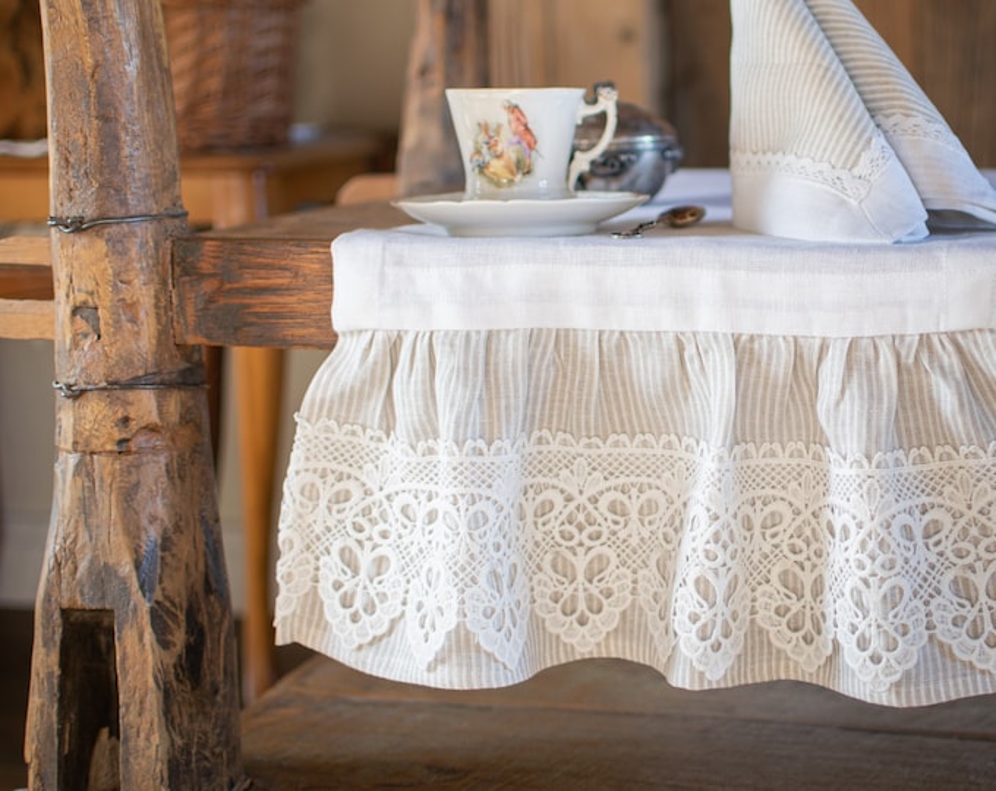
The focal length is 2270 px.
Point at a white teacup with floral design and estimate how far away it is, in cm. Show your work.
Pixel: (526, 139)
Edges: (460, 148), (614, 126)
Size in the image = √((614 - 460)² + (148 - 126)²) = 156 px
Physical size ≈ 8.7 cm
Distance = focal length · physical size / size in the image = 2270 · 8.7 / 156 = 126.6 cm
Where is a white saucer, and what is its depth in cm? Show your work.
Pixel: (520, 213)
Edges: (394, 204), (649, 198)
Size in the image = √((649 - 394)² + (204 - 198)²) = 255 px
Physical size ≈ 13.9 cm
Distance = focal length · physical size / size in the image = 2270 · 13.9 / 255 = 123.7 cm
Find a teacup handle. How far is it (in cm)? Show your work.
Pixel: (607, 136)
Edges: (573, 191), (611, 84)
Size in the image = √((611 - 573)² + (191 - 84)²) = 114 px
Physical size ≈ 6.6 cm
Distance = focal length · physical size / size in the image = 2270 · 6.6 / 114 = 131.4 cm
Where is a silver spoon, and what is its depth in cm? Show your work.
Pixel: (665, 220)
Edges: (612, 236), (705, 210)
Size in the image = √((705 - 612)² + (236 - 210)²) = 97 px
Physical size ≈ 5.5 cm
Distance = focal length · physical size / size in the image = 2270 · 5.5 / 97 = 128.7 cm
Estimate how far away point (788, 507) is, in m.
1.177
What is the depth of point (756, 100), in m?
1.262
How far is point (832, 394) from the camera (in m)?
1.156
